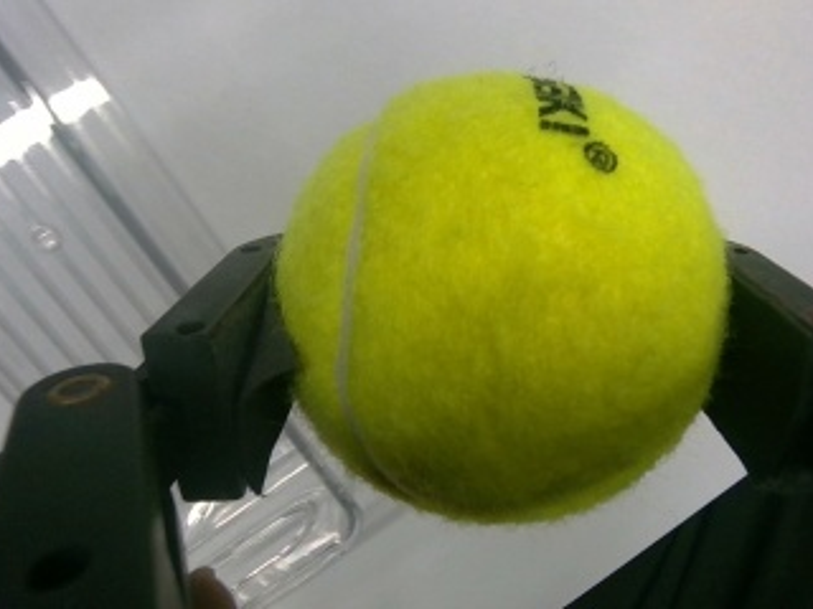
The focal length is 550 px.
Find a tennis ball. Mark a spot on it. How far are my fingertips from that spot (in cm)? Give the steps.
Where the fingertips would meet: pixel (489, 280), depth ≈ 10.8 cm
Tennis ball: pixel (499, 275), depth ≈ 5.7 cm
Forward = object depth - fingertip depth = 5.7 - 10.8 = -5.1 cm
Right of the fingertips ≈ -0.1 cm
Down from the fingertips ≈ 0.2 cm
Total distance = √(forward² + right² + down²) = √((-5.1)² + (-0.1)² + 0.2²) = 5.1 cm
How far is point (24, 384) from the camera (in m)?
0.201
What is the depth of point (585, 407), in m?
0.060
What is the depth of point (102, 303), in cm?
20.2
